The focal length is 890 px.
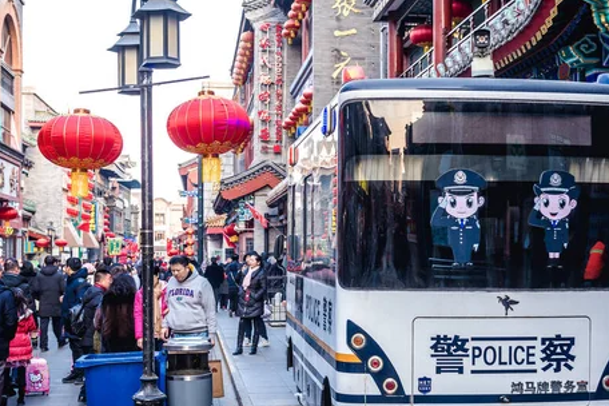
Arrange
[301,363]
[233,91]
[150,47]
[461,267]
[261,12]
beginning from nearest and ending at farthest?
[461,267] < [150,47] < [301,363] < [261,12] < [233,91]

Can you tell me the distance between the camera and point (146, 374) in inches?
309

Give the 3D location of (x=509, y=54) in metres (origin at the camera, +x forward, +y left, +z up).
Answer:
(12.31, -2.84, 2.06)

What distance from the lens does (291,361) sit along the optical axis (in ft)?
42.4

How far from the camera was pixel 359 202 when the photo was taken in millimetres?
7013

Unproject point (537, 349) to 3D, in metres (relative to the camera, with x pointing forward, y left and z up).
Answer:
(6.98, -1.85, -1.16)

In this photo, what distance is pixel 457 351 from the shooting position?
273 inches

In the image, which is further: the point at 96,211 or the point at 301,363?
the point at 96,211

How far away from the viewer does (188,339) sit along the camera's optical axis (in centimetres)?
880

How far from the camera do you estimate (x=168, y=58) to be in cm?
841

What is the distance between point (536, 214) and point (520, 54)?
5.52m

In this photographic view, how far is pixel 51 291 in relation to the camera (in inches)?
680

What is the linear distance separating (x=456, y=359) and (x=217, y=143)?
9315 millimetres

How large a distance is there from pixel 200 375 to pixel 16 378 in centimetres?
491

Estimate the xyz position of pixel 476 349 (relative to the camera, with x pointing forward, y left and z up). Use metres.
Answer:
(6.95, -1.35, -1.15)

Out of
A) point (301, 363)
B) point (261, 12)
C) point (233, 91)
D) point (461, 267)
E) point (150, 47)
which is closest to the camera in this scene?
point (461, 267)

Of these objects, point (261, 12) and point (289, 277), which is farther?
point (261, 12)

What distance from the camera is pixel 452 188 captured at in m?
6.98

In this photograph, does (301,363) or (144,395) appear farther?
(301,363)

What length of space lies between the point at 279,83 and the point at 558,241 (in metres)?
33.6

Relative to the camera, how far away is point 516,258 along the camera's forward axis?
705 centimetres

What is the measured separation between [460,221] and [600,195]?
1204mm

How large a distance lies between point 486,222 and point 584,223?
0.82 m
